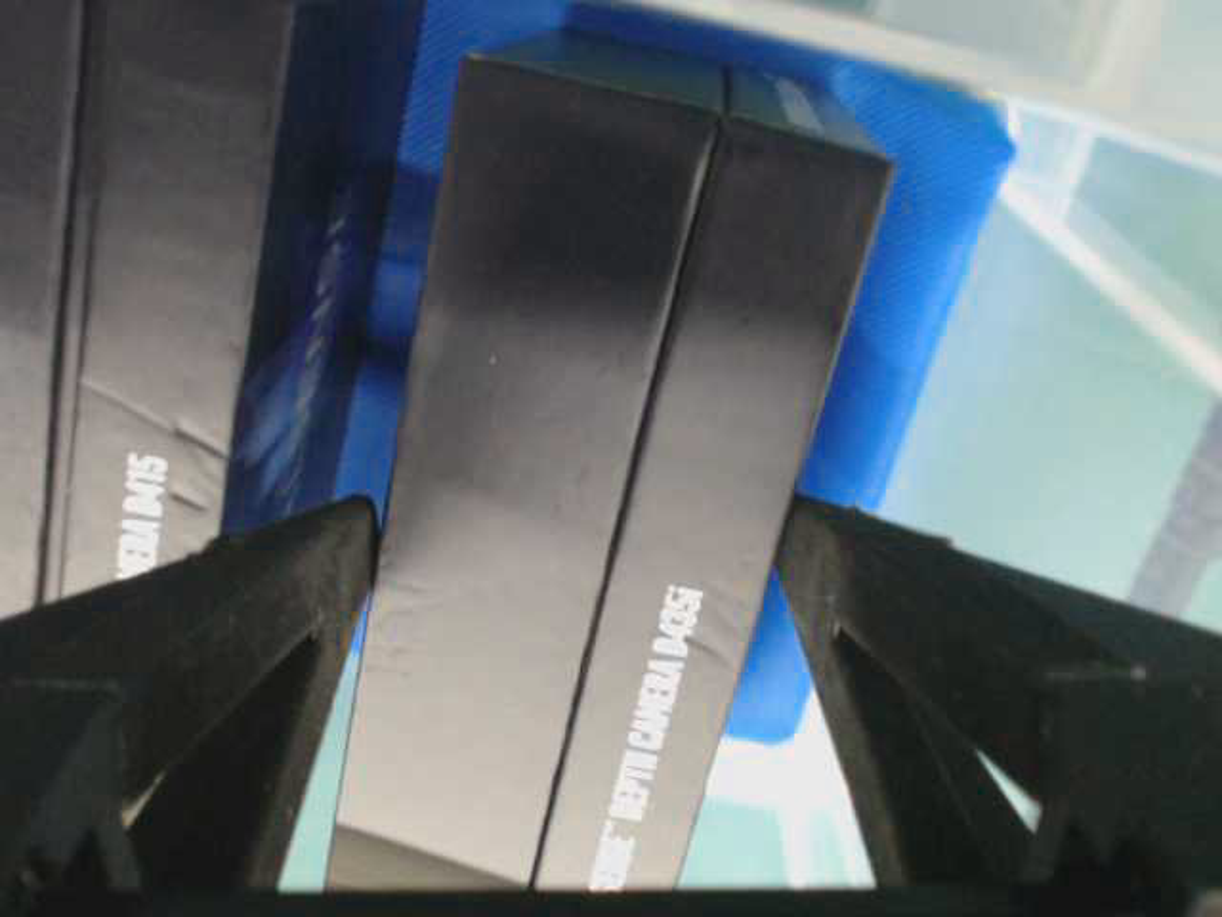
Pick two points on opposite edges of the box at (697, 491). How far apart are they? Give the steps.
Real size: about 1.9 cm
Opposite edges: (635, 476), (785, 513)
Apparent size = sqrt((785 - 635)^2 + (513 - 476)^2) = 154 px
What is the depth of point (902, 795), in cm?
12.8
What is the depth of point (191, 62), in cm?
14.5
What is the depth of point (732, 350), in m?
0.141
